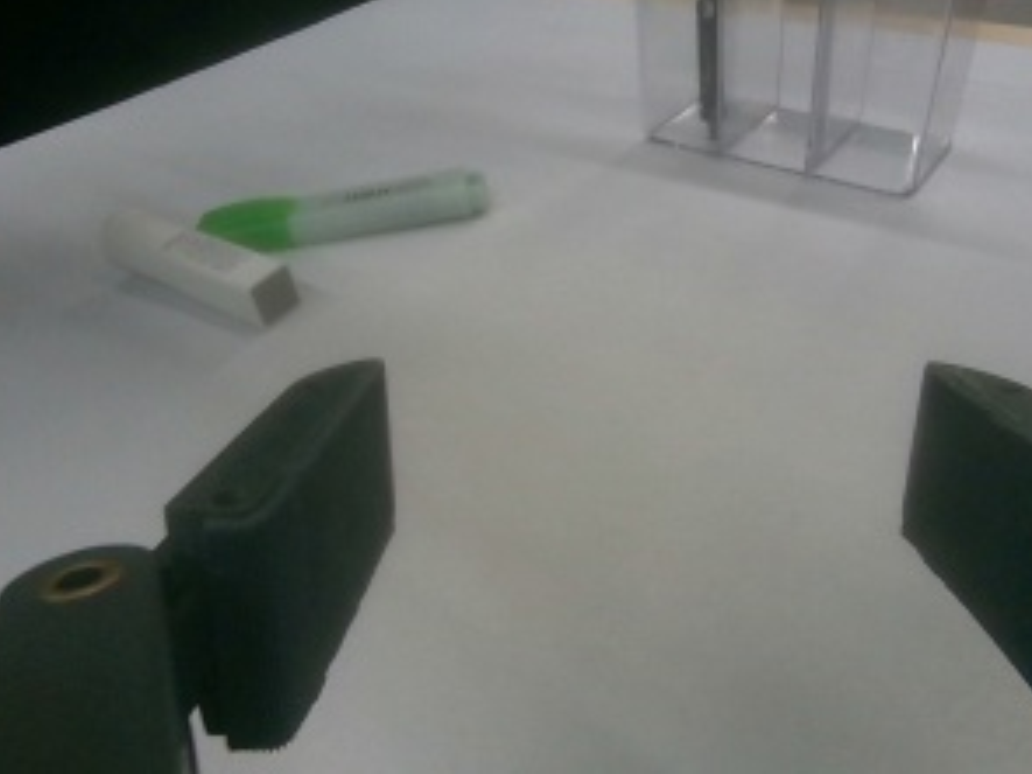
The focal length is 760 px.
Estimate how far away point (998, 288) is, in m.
0.254
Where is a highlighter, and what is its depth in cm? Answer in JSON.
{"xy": [348, 201], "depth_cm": 31.7}
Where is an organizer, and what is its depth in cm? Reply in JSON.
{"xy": [869, 78], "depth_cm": 28.0}
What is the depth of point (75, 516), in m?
0.216
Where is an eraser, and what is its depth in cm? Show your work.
Position in the image: (197, 267)
Edge pixels: (189, 300), (211, 237)
Size in pixels = sqrt((211 - 189)**2 + (300 - 237)**2) = 67 px
Actual size ~ 2.5 cm
Distance = focal length * actual size / size in pixels = 760 * 2.5 / 67 = 28.4 cm
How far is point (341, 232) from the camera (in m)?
0.317
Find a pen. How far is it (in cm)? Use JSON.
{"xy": [704, 19], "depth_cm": 30.5}
